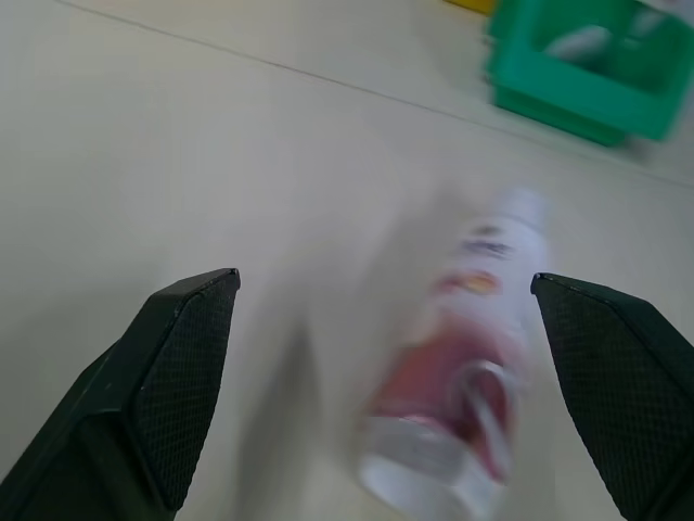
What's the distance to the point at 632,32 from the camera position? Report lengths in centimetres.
~32.8 centimetres
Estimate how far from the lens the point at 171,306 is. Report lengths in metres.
~0.072 metres
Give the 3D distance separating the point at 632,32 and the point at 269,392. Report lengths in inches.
~15.0 inches
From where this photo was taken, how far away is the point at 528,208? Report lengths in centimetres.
~19.0 centimetres
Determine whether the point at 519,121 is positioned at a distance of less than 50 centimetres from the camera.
yep
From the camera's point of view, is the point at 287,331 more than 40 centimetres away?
nope
